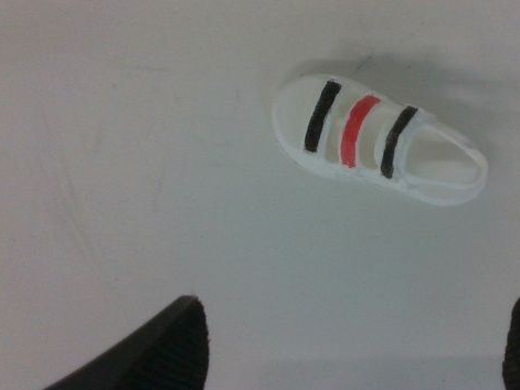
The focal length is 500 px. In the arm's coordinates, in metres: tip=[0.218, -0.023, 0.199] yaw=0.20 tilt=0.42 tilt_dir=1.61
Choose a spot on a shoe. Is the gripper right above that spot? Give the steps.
Shoe: pixel (375, 137)
Spot straight below the gripper: (319, 273)
Gap right in the image ≈ 0.026 m
Gap up in the image ≈ 0.073 m
Image right, in the arm's axes = (cos(yaw), sin(yaw)) = (cos(0.20), sin(0.20)) = (0.980, 0.199)
Image up, in the arm's axes = (-sin(yaw), cos(yaw)) = (-0.199, 0.980)
Move = gap right × image right + gap up × image up = 0.026 × (0.980, 0.199) + 0.073 × (-0.199, 0.980) = (0.011, 0.077) m
Goal = tip + move = (0.218, -0.023) + (0.011, 0.077) = (0.229, 0.054) m
Distance to move = √(0.011² + 0.077²) = 0.078 m
Lined up (within 0.02 m)? 0.078 ≥ 0.02, so no
